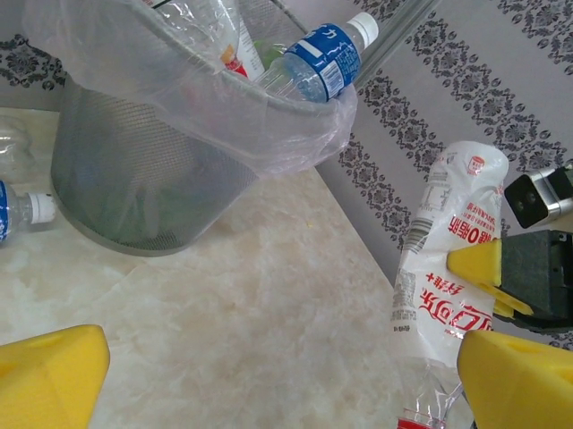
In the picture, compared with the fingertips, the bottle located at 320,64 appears higher.
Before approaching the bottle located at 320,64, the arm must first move 1.3 in to the right and 2.3 in up.
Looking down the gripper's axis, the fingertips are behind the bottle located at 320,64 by 10.6 in.
